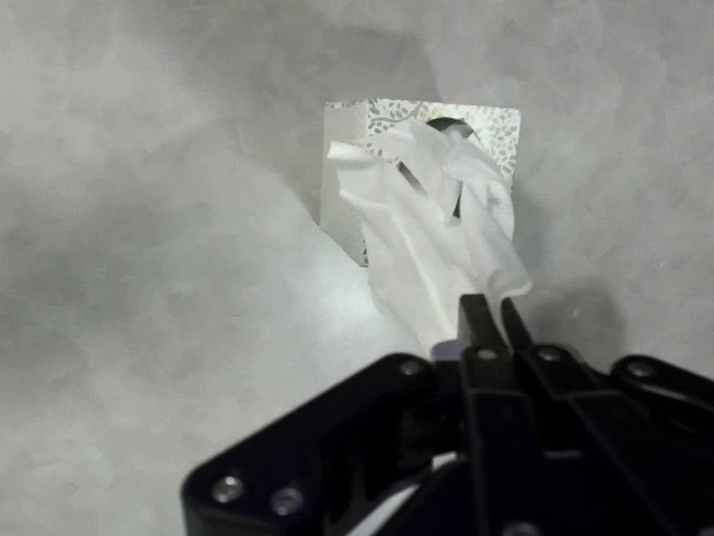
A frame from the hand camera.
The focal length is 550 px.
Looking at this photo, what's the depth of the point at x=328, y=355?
~52.3 cm
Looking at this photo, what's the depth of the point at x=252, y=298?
~49.0 cm
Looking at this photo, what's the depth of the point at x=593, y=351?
~61.3 cm
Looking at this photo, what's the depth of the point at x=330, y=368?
~52.8 cm
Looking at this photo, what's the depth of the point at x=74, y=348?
~46.3 cm
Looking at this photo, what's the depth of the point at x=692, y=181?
~58.9 cm
